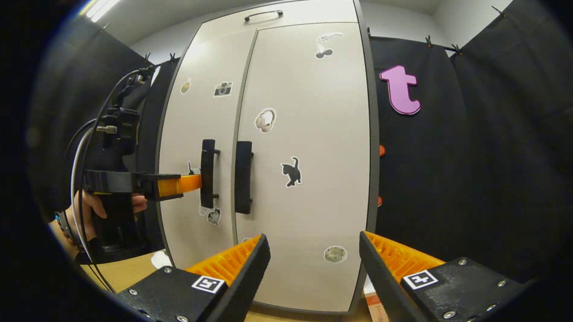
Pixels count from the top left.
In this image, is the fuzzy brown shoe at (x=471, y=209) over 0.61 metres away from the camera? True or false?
can't see any fuzzy brown shoe
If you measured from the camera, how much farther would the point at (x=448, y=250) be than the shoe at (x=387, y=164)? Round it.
no shoe visible
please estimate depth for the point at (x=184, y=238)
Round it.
approx. 0.41 metres
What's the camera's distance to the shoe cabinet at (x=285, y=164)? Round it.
approx. 0.34 metres
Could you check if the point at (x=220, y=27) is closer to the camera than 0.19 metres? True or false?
false
